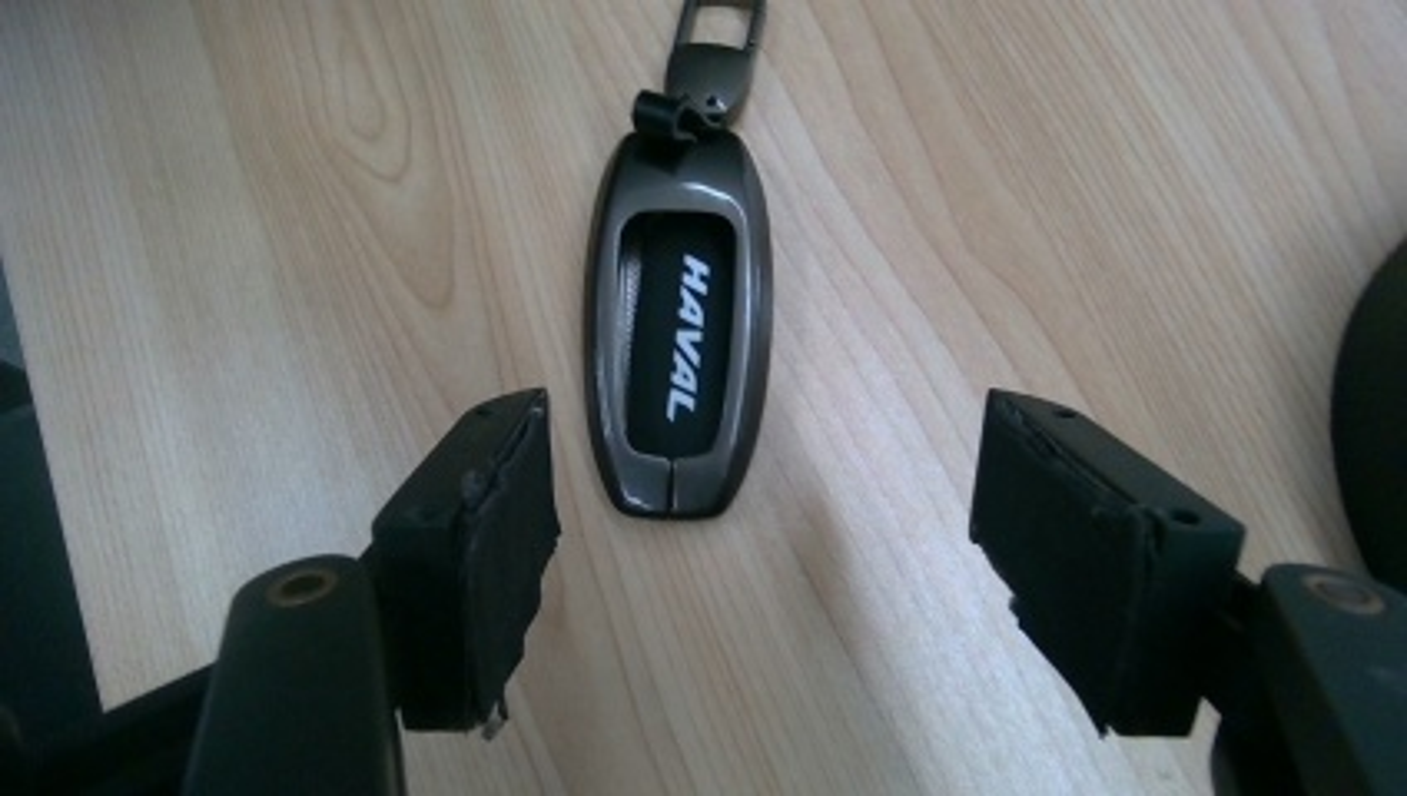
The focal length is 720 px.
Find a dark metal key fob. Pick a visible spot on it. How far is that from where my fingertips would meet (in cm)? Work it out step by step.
Where the fingertips would meet: at (759, 439), depth: about 11.2 cm
Dark metal key fob: at (681, 240), depth: about 15.9 cm
Forward = object depth - fingertip depth = 15.9 - 11.2 = 4.7 cm
Right of the fingertips: about -1.3 cm
Down from the fingertips: about -4.1 cm
Distance = sqrt(forward^2 + right^2 + down^2) = sqrt(4.7^2 + (-1.3)^2 + (-4.1)^2) = 6.4 cm
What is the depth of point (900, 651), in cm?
15.5
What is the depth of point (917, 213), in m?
0.18
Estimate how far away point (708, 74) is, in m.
0.17
